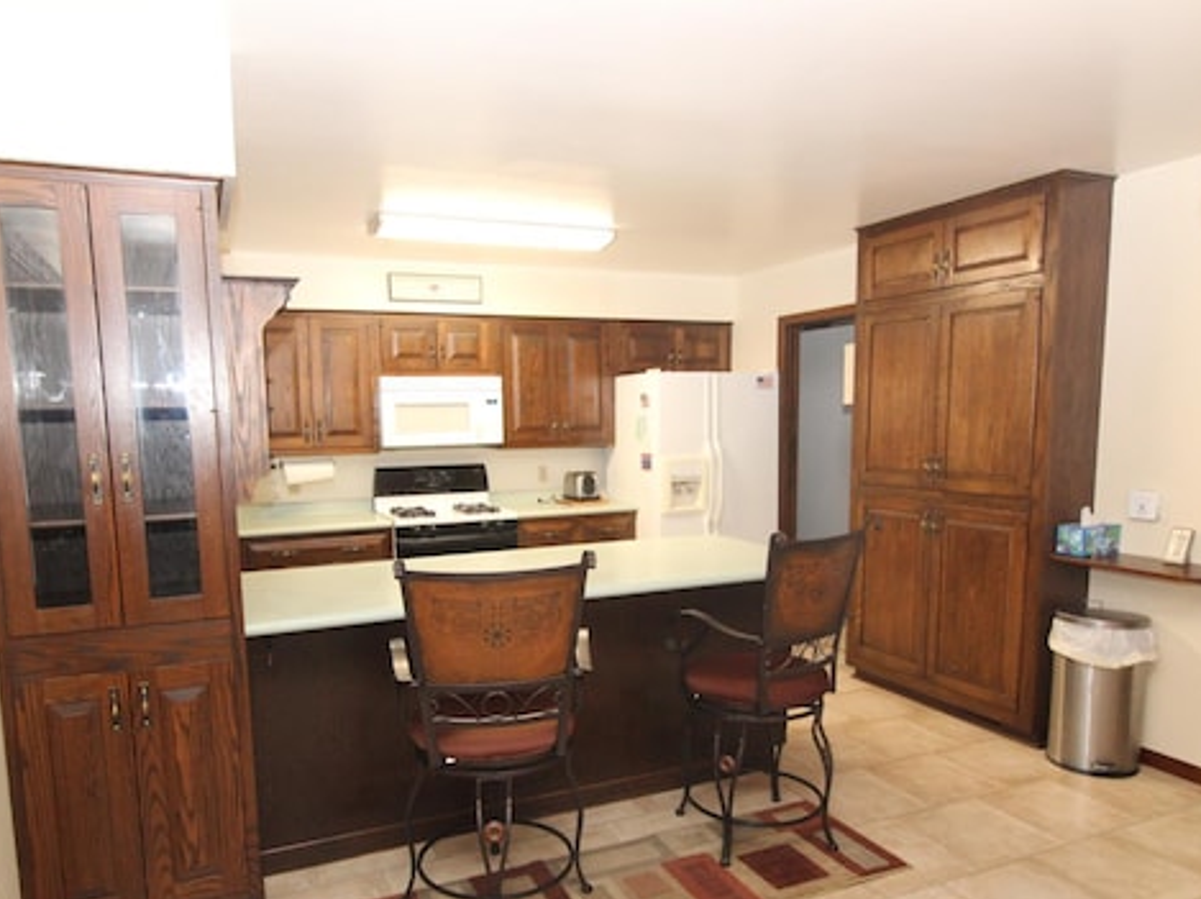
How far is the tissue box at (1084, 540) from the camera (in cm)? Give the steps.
Edges: (1055, 540), (1121, 541)
True span ≈ 27.9 cm
Span in the image = √((1121 - 1055)² + (541 - 540)²) = 66 px
Focal length ≈ 860 px
Distance from the camera = focal length · true span / span in the image = 860 · 27.9 / 66 = 363.5 cm
